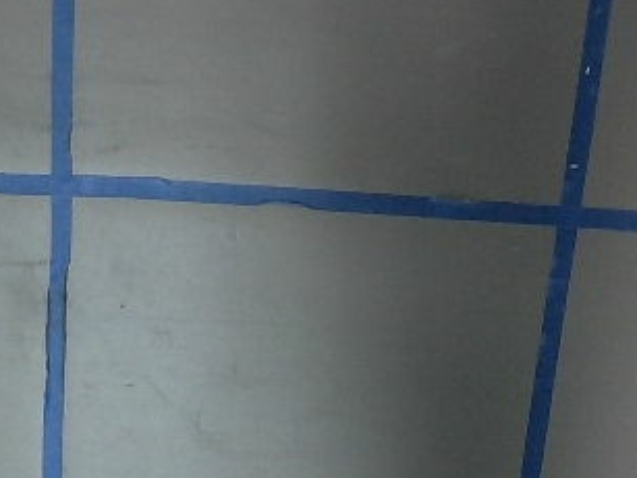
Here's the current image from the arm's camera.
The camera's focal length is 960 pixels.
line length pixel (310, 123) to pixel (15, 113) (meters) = 0.14
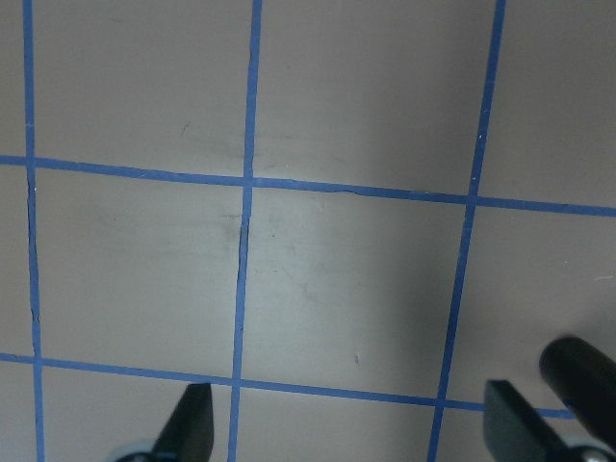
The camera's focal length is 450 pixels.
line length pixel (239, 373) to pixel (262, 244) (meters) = 0.16
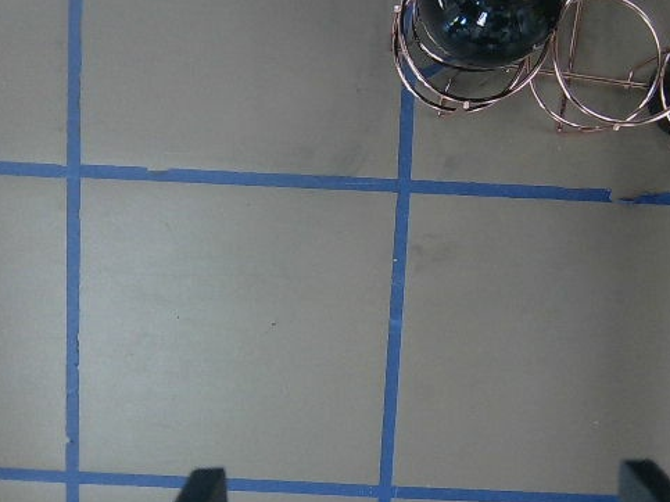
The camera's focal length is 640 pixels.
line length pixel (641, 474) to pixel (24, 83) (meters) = 0.48
